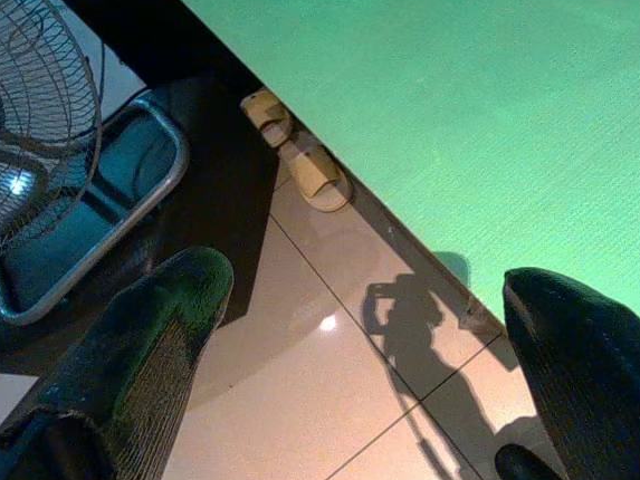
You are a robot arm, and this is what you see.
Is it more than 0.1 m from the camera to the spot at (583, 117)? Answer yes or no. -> Yes
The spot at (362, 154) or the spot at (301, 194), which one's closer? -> That would be the spot at (362, 154).
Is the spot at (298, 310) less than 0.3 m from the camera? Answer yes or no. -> No
